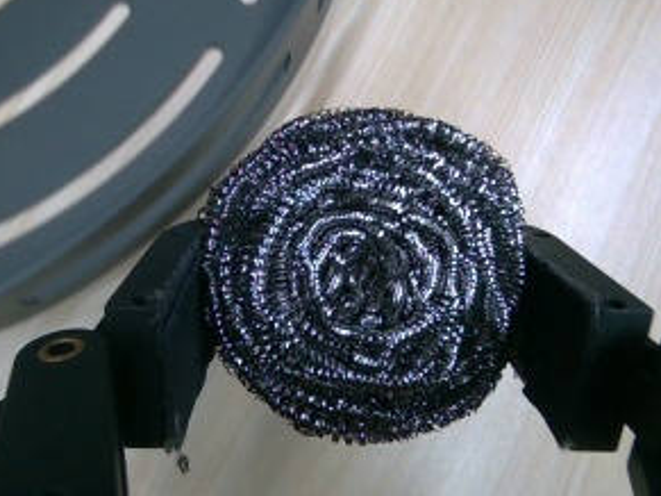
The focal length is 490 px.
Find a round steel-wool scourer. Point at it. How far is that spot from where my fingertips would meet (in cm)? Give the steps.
Where the fingertips would meet: pixel (351, 256), depth ~ 11.4 cm
Round steel-wool scourer: pixel (364, 217), depth ~ 8.1 cm
Forward = object depth - fingertip depth = 8.1 - 11.4 = -3.3 cm
Right of the fingertips ~ -0.1 cm
Down from the fingertips ~ -0.8 cm
Total distance = sqrt(forward**2 + right**2 + down**2) = sqrt((-3.3)**2 + (-0.1)**2 + (-0.8)**2) = 3.4 cm
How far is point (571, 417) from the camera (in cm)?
7.3
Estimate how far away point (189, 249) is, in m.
0.085
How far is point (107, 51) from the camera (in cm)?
18.5
